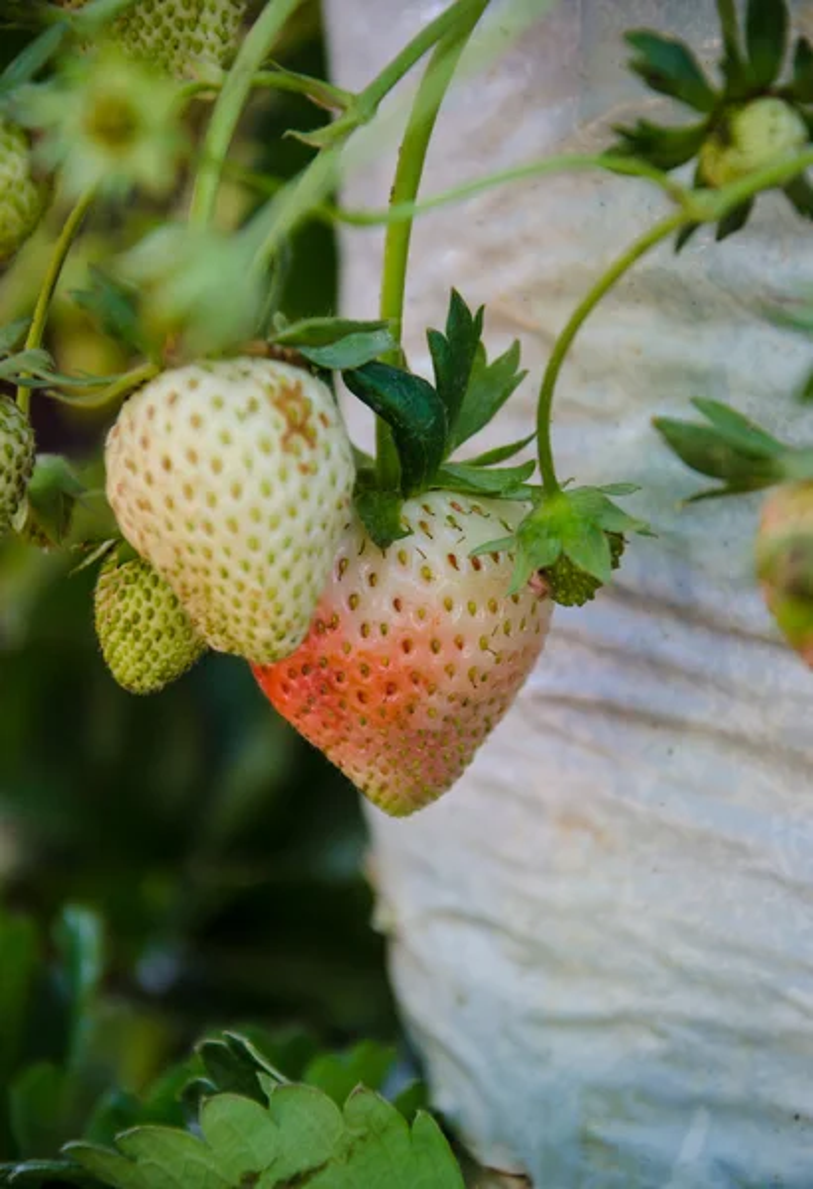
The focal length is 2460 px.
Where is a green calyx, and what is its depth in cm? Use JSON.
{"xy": [441, 423], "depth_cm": 28.1}
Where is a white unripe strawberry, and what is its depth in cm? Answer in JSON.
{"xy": [234, 494], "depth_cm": 25.9}
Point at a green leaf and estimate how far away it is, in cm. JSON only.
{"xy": [455, 355], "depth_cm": 28.6}
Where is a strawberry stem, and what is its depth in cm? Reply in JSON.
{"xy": [576, 329], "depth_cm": 25.8}
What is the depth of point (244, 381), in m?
0.26
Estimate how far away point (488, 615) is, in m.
0.29
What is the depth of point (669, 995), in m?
0.35
